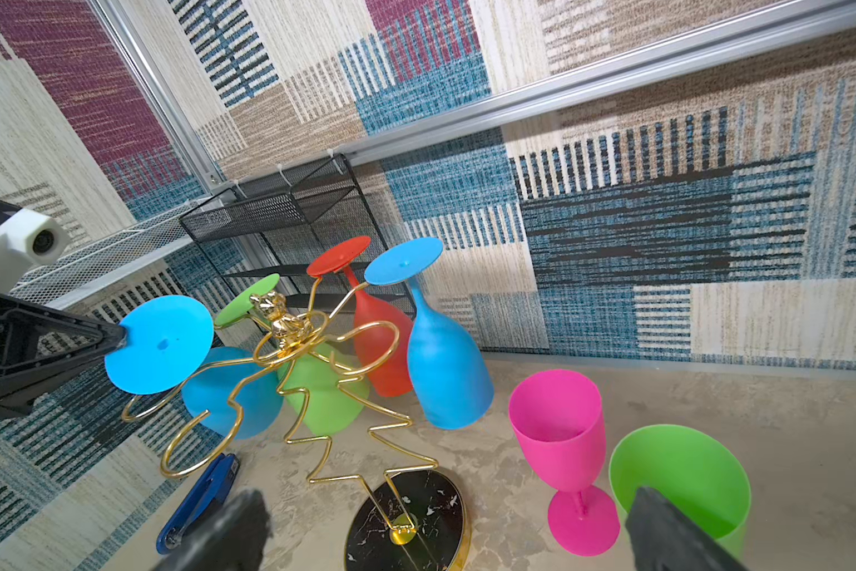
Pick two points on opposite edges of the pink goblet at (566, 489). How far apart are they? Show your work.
Real size ≈ 18.7 cm
Endpoints: (549, 370), (576, 554)
Size in pixels = √((576 − 549)² + (554 − 370)²) = 186 px
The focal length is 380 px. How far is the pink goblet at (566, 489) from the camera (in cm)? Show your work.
Distance = focal length × real size ÷ size in pixels = 380 × 18.7 ÷ 186 = 38.2 cm
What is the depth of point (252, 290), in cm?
41.0
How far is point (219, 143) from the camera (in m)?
0.741
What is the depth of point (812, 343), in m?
0.476
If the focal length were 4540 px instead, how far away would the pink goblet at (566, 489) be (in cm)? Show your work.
Distance = focal length × real size ÷ size in pixels = 4540 × 18.7 ÷ 186 = 456.4 cm
